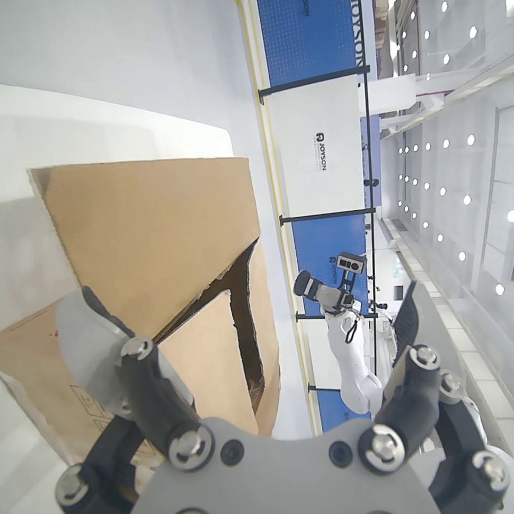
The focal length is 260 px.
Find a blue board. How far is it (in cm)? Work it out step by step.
Position in the image: (306, 27)
Endpoints: (263, 38), (352, 25)
Size in pixels = √((352 - 263)² + (38 - 25)²) = 90 px
Physical size ≈ 90.7 cm
Depth = focal length × physical size / size in pixels = 260 × 90.7 / 90 = 262.0 cm
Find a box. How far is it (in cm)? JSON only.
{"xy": [162, 239], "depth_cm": 18.1}
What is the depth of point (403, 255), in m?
7.051
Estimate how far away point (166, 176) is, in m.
0.183
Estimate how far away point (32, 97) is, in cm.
23.1
